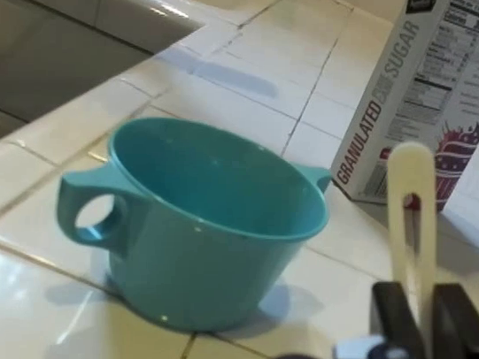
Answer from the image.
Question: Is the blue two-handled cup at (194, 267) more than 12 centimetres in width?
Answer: No.

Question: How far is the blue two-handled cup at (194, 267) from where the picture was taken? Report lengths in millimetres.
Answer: 248 millimetres.

